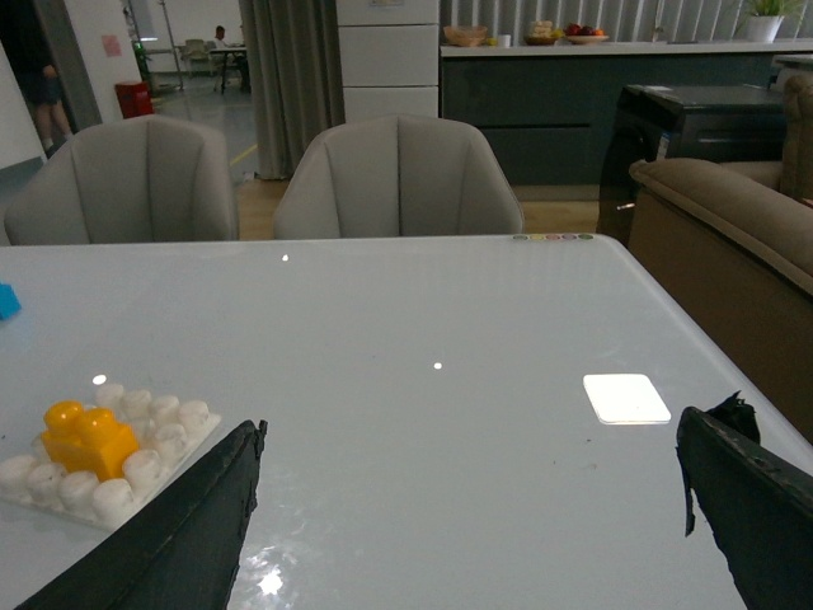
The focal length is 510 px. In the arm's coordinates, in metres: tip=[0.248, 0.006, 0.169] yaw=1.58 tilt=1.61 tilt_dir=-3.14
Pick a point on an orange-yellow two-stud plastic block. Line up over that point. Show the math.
Orange-yellow two-stud plastic block: at (83, 439)
Spot straight below the gripper: below the image
Offset right in the image ~ -0.260 m
Offset up in the image ~ 0.213 m
Image right, in the arm's axes = (cos(yaw), sin(yaw)) = (cos(1.58), sin(1.58)) = (-0.009, 1.000)
Image up, in the arm's axes = (-sin(yaw), cos(yaw)) = (-1.000, -0.009)
Move = offset right * image right + offset up * image up = -0.260 * (-0.009, 1.000) + 0.213 * (-1.000, -0.009) = (-0.211, -0.262) m
Target = tip + move = (0.248, 0.006) + (-0.211, -0.262) = (0.037, -0.256) m
Distance to move = sqrt((-0.211)**2 + (-0.262)**2) = 0.336 m
Lined up already (within 0.02 m)? 0.336 >= 0.02, so no
